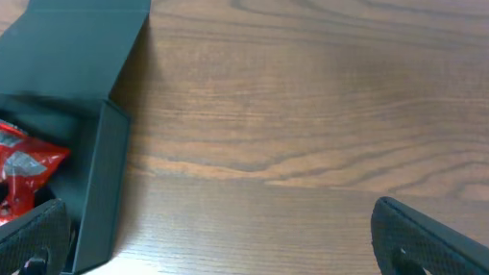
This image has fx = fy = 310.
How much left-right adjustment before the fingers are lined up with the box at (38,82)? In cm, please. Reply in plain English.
To line the gripper up with the box at (38,82), it needs to move 21.2 cm left.
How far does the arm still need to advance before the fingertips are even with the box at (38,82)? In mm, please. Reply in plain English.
Moving straight along its axis, the tool tip reaches the level of the box at (38,82) after 273 mm.
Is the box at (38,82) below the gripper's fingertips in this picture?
No.
